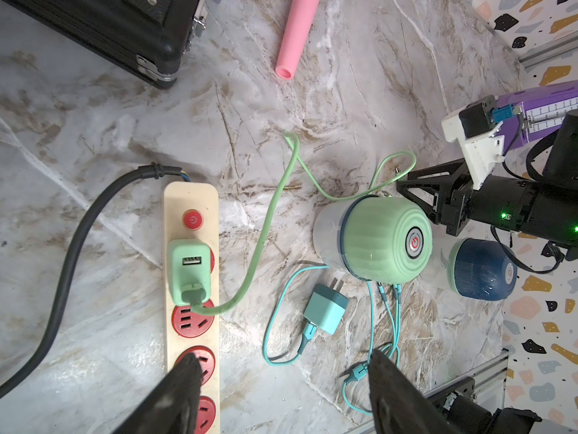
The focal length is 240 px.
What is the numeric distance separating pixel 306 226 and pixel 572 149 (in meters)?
0.266

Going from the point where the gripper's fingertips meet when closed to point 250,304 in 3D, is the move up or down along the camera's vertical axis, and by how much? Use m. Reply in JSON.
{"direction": "down", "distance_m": 0.041}

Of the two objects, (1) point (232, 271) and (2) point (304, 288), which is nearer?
(1) point (232, 271)

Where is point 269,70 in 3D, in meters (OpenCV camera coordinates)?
(-0.022, -0.156, 0.283)

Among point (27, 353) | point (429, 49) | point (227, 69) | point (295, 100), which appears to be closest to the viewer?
point (27, 353)

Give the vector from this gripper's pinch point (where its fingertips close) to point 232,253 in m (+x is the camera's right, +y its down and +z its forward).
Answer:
(-0.060, -0.016, 0.170)

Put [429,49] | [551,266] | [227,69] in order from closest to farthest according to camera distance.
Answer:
[227,69] → [429,49] → [551,266]

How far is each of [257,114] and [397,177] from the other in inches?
9.53

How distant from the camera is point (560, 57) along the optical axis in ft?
2.035

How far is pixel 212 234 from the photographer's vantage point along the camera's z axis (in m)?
0.225

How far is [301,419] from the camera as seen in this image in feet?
1.025

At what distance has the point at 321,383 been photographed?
1.080 feet

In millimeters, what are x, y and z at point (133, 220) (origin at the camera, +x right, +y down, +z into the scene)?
(-140, 3, 216)

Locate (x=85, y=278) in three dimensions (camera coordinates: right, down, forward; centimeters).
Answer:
(-17.0, 4.8, 19.8)

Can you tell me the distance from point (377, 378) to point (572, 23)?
2.813 feet

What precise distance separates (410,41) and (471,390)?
2.218 feet

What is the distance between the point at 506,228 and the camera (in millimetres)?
296

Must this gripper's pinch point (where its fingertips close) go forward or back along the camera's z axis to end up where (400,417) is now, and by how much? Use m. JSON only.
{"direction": "back", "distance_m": 0.027}

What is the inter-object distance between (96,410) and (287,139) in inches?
12.14

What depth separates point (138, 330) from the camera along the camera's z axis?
21.8 cm

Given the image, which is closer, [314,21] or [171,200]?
[171,200]

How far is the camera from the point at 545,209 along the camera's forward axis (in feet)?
0.870

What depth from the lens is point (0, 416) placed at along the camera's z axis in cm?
17.2

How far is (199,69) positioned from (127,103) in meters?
0.075

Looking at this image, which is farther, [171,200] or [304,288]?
[304,288]

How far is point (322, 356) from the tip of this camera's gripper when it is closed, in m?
0.272

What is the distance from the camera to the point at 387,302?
39.1 centimetres
